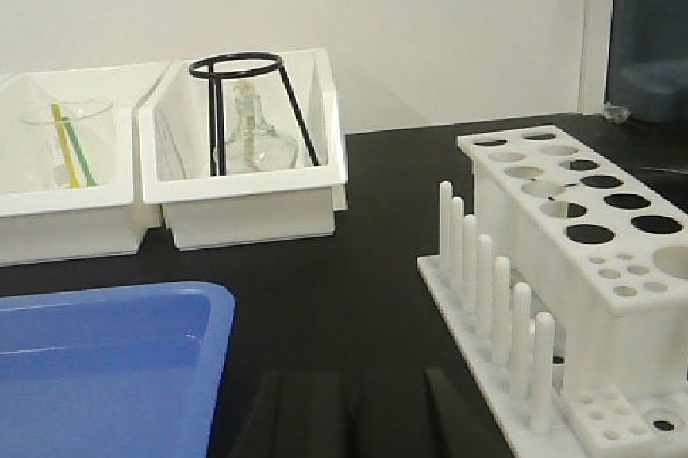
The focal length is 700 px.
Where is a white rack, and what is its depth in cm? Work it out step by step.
Location: (593, 400)
Opposite edges: (502, 430), (663, 198)
Size in pixels = √((663 - 502)² + (430 - 198)²) = 282 px
Physical size ≈ 14.4 cm
Depth = focal length × physical size / size in pixels = 700 × 14.4 / 282 = 35.7 cm
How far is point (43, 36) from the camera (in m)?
0.758
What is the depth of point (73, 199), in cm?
53.2
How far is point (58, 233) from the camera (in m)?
0.558
